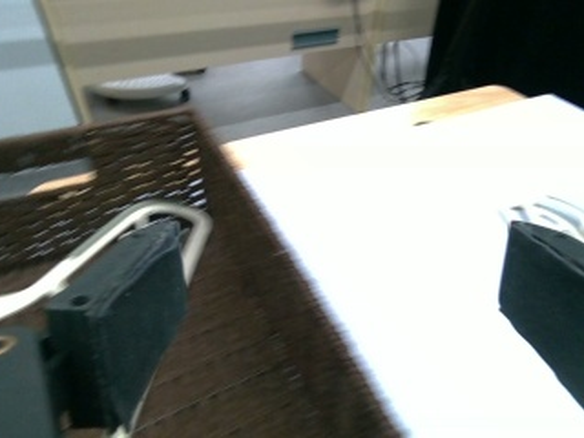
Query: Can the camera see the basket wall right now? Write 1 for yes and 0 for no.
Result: 1
